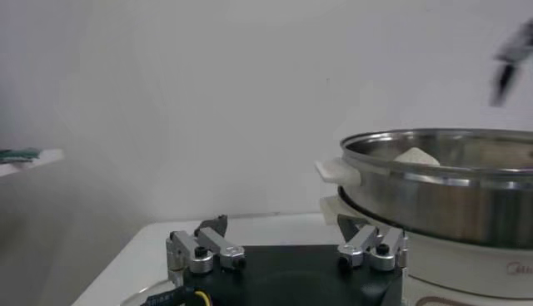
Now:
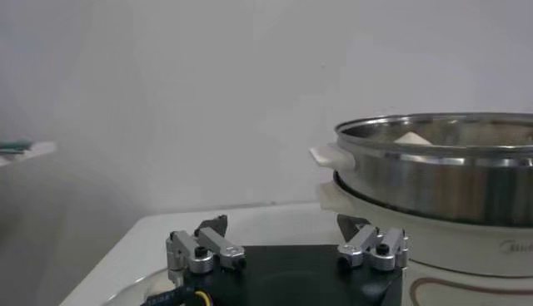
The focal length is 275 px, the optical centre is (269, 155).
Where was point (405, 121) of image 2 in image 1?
[410, 136]
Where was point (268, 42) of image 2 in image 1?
[274, 55]
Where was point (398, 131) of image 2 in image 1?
[403, 146]
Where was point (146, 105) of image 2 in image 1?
[152, 114]
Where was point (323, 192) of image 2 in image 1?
[327, 206]
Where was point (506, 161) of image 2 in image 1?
[511, 184]
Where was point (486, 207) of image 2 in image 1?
[491, 228]
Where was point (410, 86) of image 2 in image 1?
[414, 100]
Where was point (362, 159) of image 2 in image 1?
[367, 176]
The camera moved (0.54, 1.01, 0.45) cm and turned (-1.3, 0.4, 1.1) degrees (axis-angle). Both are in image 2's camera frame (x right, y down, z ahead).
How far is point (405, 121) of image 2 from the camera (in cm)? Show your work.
Match in image 1: (410, 136)
Lens distortion: small
Without the rotation = (410, 136) rotated by (1.3, -0.4, -1.1) degrees = (407, 127)
Parallax in y = 127 − 121 = 6 px, too small to triangulate
Depth by eye ≈ 46.8 cm
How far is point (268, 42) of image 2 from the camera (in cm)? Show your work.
Match in image 1: (274, 55)
Lens distortion: small
Without the rotation = (274, 55) rotated by (1.3, -0.4, -1.1) degrees = (270, 48)
Parallax in y = 48 − 42 = 6 px, too small to triangulate
Depth by eye ≈ 59.3 cm
